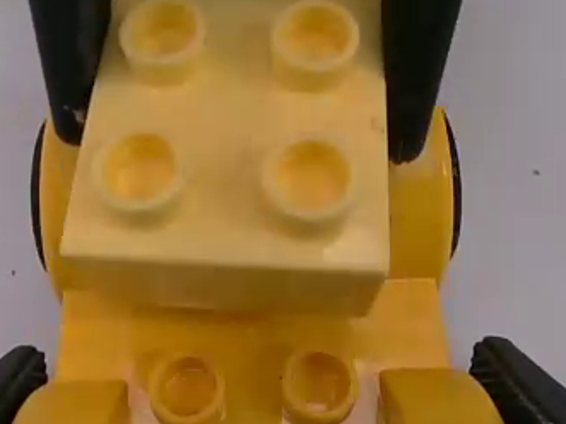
[INFO] sideways move to the pale yellow block at [212, 248]: 0.005 m to the left
[INFO] wrist cam up-down from the tool axis to the pale yellow block at [212, 248]: 0.033 m up
